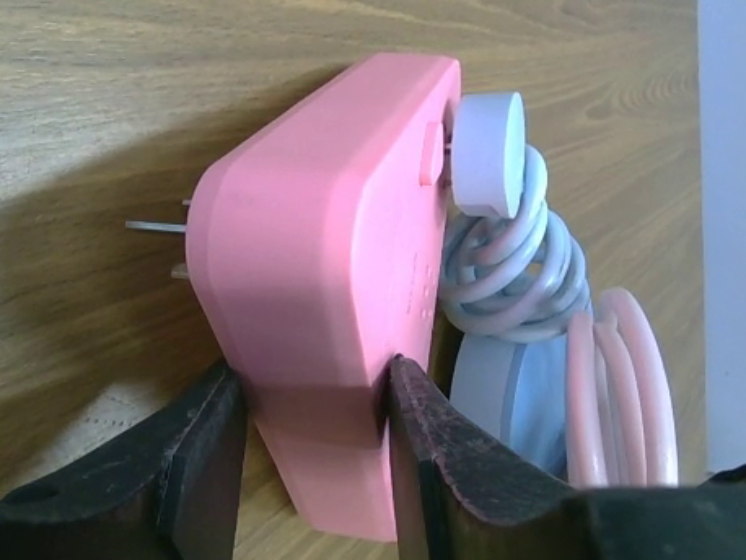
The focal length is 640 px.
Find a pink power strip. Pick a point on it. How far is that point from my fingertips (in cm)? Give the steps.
Where the fingertips would meet: pixel (316, 368), depth ≈ 14.9 cm
Pink power strip: pixel (316, 223), depth ≈ 10.4 cm
Forward = object depth - fingertip depth = 10.4 - 14.9 = -4.5 cm
Right of the fingertips ≈ 0.2 cm
Down from the fingertips ≈ -2.8 cm
Straight-line distance = √(forward² + right² + down²) = √((-4.5)² + 0.2² + (-2.8)²) = 5.3 cm
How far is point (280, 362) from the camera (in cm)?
12.5
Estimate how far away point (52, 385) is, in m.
0.143
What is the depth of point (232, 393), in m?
0.123
